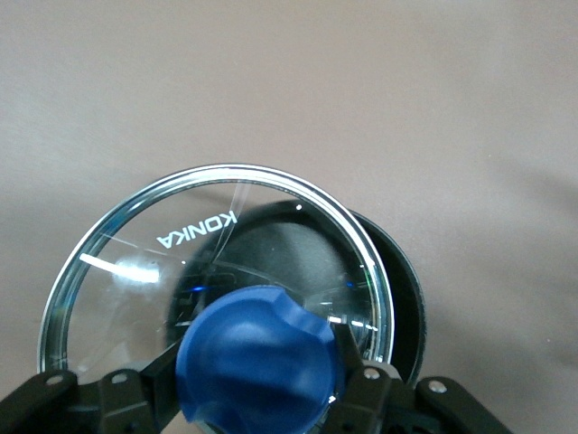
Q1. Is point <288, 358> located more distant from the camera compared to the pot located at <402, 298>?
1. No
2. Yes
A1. 1.

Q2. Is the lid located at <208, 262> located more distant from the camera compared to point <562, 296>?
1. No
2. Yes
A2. 1.

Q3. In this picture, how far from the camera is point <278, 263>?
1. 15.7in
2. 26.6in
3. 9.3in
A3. 3.

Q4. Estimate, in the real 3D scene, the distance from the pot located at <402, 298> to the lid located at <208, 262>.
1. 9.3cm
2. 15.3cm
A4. 2.

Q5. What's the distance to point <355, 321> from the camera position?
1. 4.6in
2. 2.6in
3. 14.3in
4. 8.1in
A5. 4.

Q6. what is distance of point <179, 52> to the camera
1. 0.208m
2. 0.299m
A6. 2.

